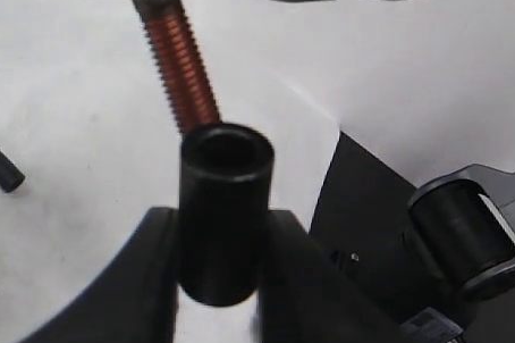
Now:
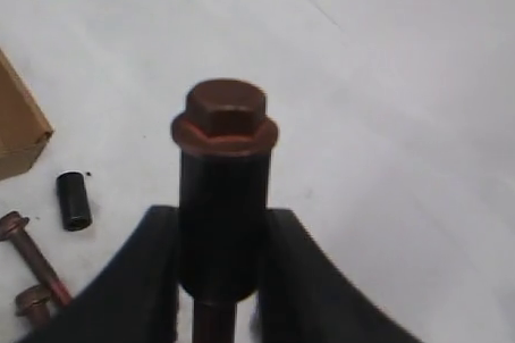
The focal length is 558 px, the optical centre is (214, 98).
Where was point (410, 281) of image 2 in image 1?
hidden
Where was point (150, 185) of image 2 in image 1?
out of view
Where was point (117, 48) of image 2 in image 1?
out of view
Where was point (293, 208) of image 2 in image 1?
[79, 128]
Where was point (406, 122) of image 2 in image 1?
hidden
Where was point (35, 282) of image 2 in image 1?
out of view
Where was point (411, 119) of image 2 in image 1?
[203, 43]
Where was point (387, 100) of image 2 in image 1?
hidden
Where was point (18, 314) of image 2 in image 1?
out of view
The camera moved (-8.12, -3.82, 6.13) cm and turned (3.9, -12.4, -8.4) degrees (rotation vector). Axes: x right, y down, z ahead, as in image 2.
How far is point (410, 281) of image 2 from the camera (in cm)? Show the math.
In image 1: hidden, so can't triangulate
Depth ≈ 47.2 cm
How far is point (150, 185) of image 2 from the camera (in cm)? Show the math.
In image 1: out of view, so can't triangulate
Depth ≈ 40.4 cm
